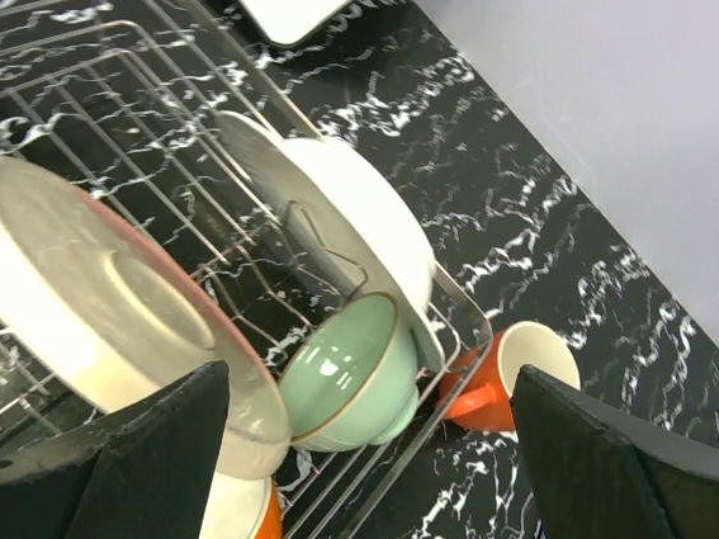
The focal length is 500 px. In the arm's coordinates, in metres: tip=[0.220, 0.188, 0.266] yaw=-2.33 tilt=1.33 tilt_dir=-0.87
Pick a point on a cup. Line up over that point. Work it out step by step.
Cup: at (368, 411)
Going straight down, the gripper lands at: (276, 436)
Gap right in the image ~ 0.056 m
Gap up in the image ~ 0.021 m
Image right, in the arm's axes = (cos(yaw), sin(yaw)) = (cos(-2.33), sin(-2.33)) = (-0.688, -0.725)
Image up, in the arm's axes = (-sin(yaw), cos(yaw)) = (0.725, -0.688)
Move = gap right * image right + gap up * image up = 0.056 * (-0.688, -0.725) + 0.021 * (0.725, -0.688) = (-0.023, -0.055) m
New position = tip + move = (0.220, 0.188) + (-0.023, -0.055) = (0.197, 0.133) m
Length of the move = sqrt((-0.023)**2 + (-0.055)**2) = 0.060 m
Lined up to begin with (within 0.02 m)? 0.060 >= 0.02, so no
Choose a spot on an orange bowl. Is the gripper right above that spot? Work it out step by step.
Orange bowl: at (241, 533)
Going straight down, the gripper lands at: (276, 436)
Gap right in the image ~ -0.009 m
Gap up in the image ~ -0.043 m
Image right, in the arm's axes = (cos(yaw), sin(yaw)) = (cos(-2.33), sin(-2.33)) = (-0.688, -0.725)
Image up, in the arm's axes = (-sin(yaw), cos(yaw)) = (0.725, -0.688)
Move = gap right * image right + gap up * image up = -0.009 * (-0.688, -0.725) + (-0.043) * (0.725, -0.688) = (-0.025, 0.036) m
New position = tip + move = (0.220, 0.188) + (-0.025, 0.036) = (0.195, 0.224) m
Length of the move = sqrt((-0.025)**2 + 0.036**2) = 0.044 m
Lined up (within 0.02 m)? 0.044 >= 0.02, so no
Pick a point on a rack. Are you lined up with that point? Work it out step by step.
Rack: at (97, 91)
Going straight down, the gripper lands at: (276, 436)
Gap right in the image ~ -0.146 m
Gap up in the image ~ 0.301 m
Image right, in the arm's axes = (cos(yaw), sin(yaw)) = (cos(-2.33), sin(-2.33)) = (-0.688, -0.725)
Image up, in the arm's axes = (-sin(yaw), cos(yaw)) = (0.725, -0.688)
Move = gap right * image right + gap up * image up = -0.146 * (-0.688, -0.725) + 0.301 * (0.725, -0.688) = (0.319, -0.101) m
New position = tip + move = (0.220, 0.188) + (0.319, -0.101) = (0.539, 0.087) m
Length of the move = sqrt(0.319**2 + (-0.101)**2) = 0.335 m
Lined up (within 0.02 m)? 0.335 >= 0.02, so no
